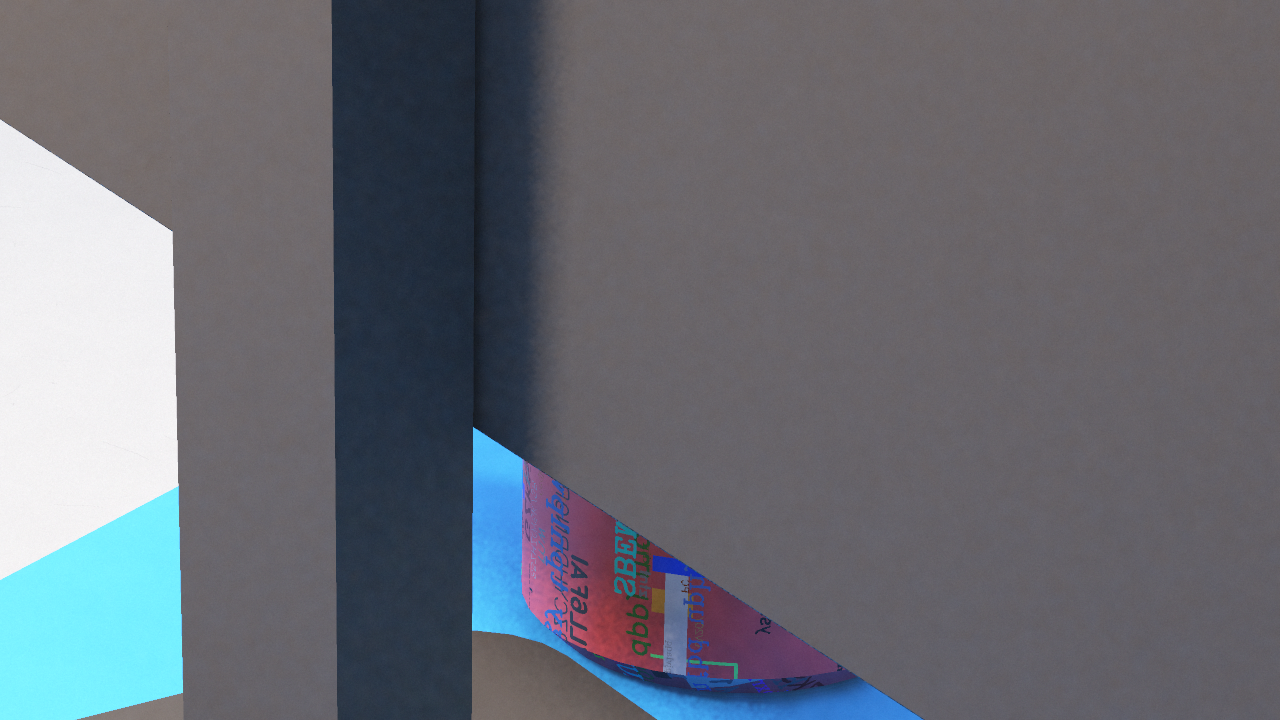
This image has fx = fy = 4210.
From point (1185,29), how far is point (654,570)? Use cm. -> 34.9
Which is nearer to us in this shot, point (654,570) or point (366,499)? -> point (366,499)
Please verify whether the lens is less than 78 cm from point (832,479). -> Yes.
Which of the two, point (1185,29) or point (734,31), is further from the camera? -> point (734,31)
